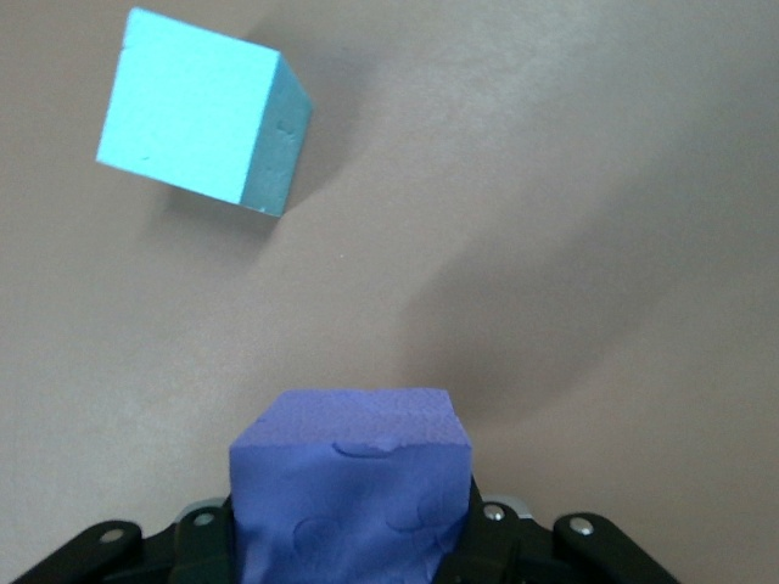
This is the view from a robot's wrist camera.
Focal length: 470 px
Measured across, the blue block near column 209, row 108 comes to 8.0cm.
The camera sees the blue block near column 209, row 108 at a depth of 17.7cm.
